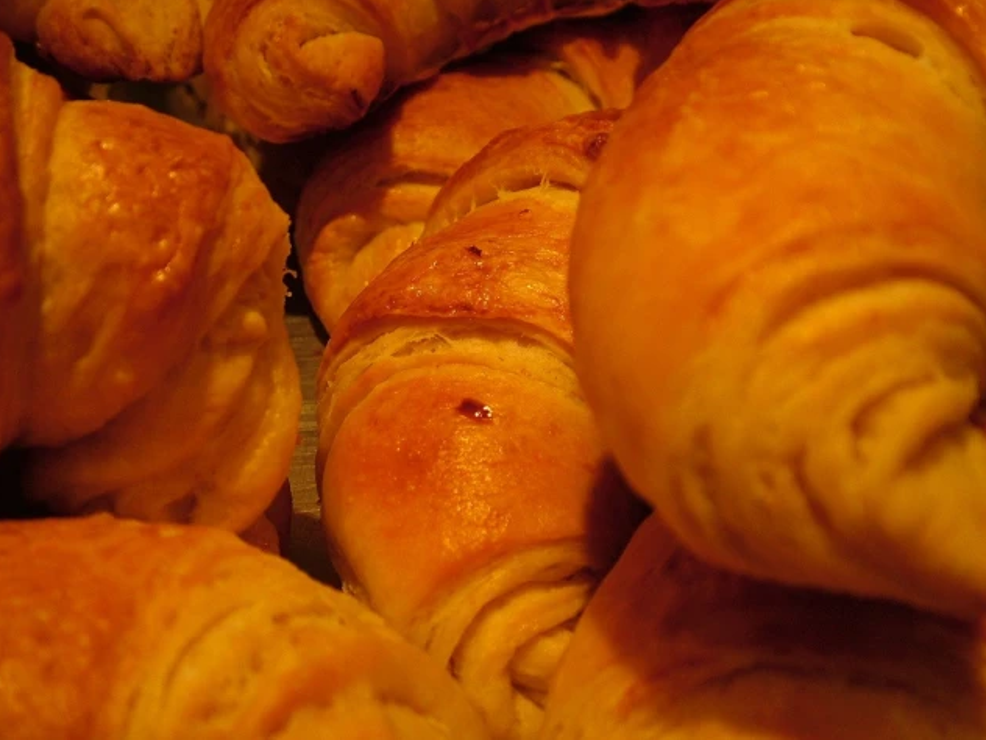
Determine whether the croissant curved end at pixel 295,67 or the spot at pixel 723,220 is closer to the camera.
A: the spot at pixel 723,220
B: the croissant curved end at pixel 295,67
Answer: A
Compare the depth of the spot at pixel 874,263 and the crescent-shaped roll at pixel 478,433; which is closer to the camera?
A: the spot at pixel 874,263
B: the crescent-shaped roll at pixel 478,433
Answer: A
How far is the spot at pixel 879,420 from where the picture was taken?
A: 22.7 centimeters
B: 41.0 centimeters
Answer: A
